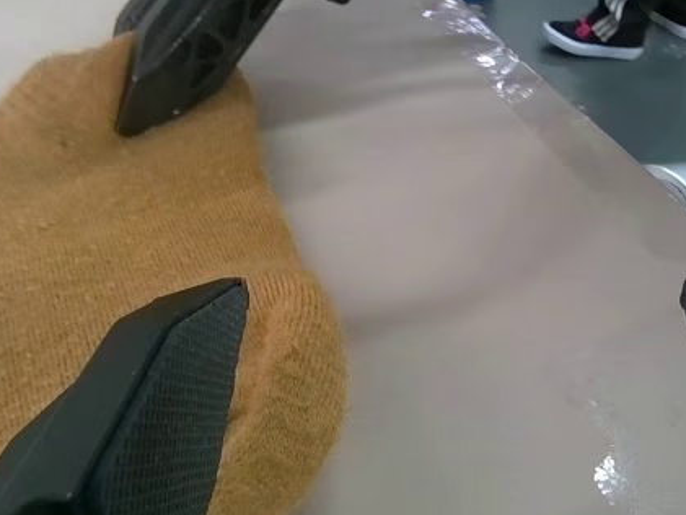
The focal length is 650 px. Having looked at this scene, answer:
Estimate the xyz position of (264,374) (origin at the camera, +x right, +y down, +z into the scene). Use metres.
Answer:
(-0.014, 0.021, 0.119)

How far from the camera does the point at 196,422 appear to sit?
3.23 inches

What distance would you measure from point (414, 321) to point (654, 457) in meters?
0.057

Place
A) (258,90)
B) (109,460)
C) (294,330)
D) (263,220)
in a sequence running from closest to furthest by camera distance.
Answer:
(109,460) < (294,330) < (263,220) < (258,90)

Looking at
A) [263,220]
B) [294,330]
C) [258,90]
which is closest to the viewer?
[294,330]

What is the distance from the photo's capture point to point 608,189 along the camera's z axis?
17.7cm

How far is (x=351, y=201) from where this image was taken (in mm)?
173

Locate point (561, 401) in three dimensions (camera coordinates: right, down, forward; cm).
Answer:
(4.6, 3.0, 13.1)

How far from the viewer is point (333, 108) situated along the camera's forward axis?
203 millimetres

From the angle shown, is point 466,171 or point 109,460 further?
point 466,171

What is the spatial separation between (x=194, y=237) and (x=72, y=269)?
0.093ft

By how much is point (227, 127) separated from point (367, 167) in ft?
0.136

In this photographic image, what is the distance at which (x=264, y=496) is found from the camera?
10.7 centimetres

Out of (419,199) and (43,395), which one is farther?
(419,199)

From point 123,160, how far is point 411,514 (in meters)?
0.120

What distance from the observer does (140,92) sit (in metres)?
0.178

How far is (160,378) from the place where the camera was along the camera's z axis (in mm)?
72

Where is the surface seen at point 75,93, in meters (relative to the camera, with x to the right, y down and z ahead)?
(-0.070, -0.044, 0.176)

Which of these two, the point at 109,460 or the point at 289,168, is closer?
the point at 109,460

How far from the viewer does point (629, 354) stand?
138 mm

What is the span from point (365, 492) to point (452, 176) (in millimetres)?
96

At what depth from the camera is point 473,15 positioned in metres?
0.249

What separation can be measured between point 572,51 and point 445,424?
1463 millimetres
